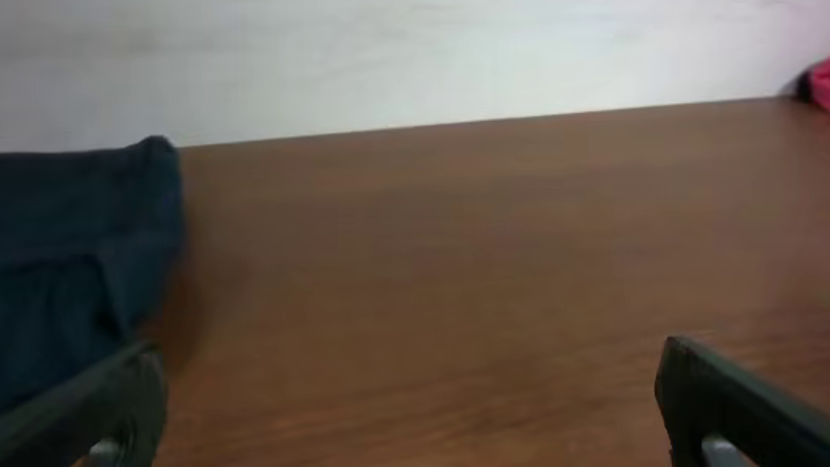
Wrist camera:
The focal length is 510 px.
fingertips to the navy garment located at <49, 229> along approach axis (millimetres)	216
sideways alignment to the navy garment located at <49, 229> (millimetres; count left as positive)	242
